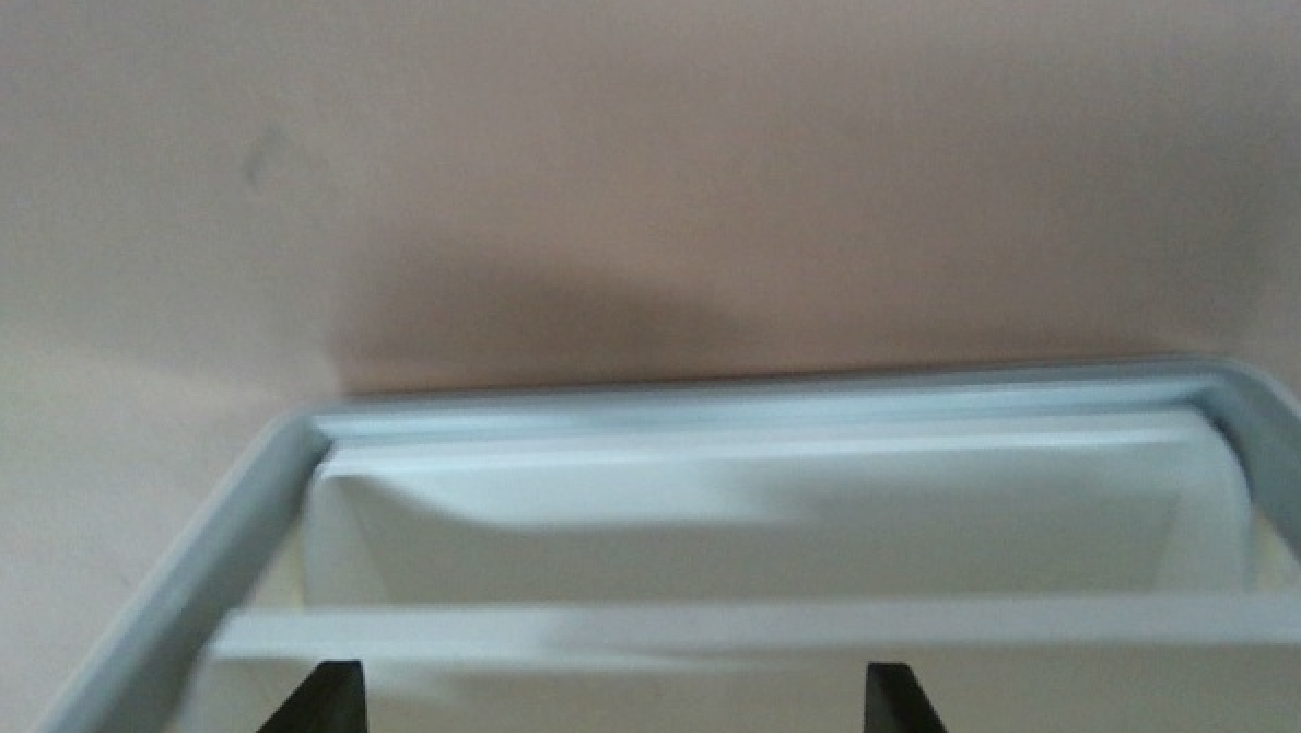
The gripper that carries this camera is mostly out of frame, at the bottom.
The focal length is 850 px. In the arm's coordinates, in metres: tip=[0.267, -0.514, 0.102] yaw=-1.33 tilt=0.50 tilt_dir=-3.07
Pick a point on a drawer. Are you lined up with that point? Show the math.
Drawer: pixel (777, 626)
Where the gripper would land: (630, 618)
Gap right in the picture ≈ 0.031 m
Gap up in the picture ≈ 0.002 m
Picture right, in the arm's axes = (cos(yaw), sin(yaw)) = (cos(-1.33), sin(-1.33)) = (0.238, -0.971)
Picture up, in the arm's axes = (-sin(yaw), cos(yaw)) = (0.971, 0.238)
Move = gap right · picture right + gap up · picture up = 0.031 · (0.238, -0.971) + 0.002 · (0.971, 0.238) = (0.009, -0.030) m
Goal = tip + move = (0.267, -0.514) + (0.009, -0.030) = (0.276, -0.544) m
Length of the move = √(0.009² + (-0.030)²) = 0.031 m
Lined up (within 0.02 m)? 0.031 ≥ 0.02, so no
